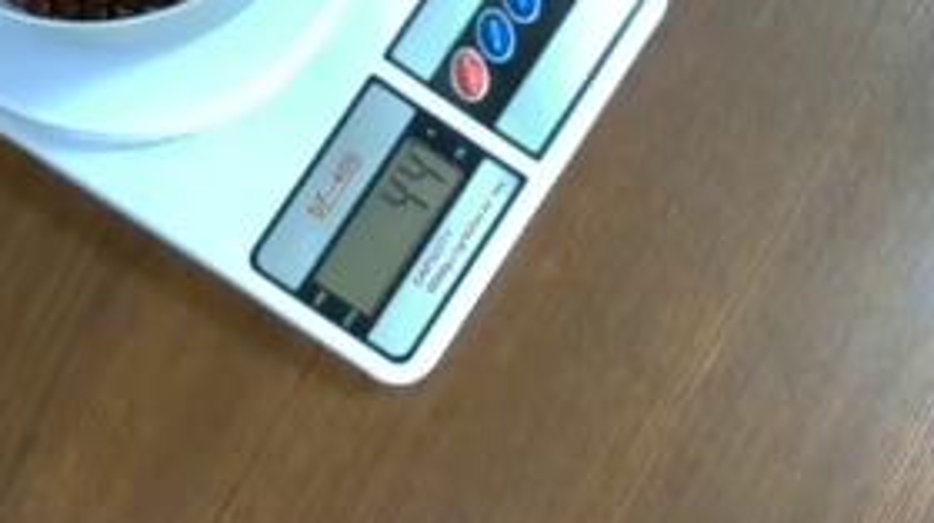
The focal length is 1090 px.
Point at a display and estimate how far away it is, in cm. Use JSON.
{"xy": [358, 274], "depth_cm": 31.8}
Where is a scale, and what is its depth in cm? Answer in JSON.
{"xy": [335, 144], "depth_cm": 31.9}
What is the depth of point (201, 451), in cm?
33.2
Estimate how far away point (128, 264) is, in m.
0.34
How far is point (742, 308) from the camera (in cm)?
33.1
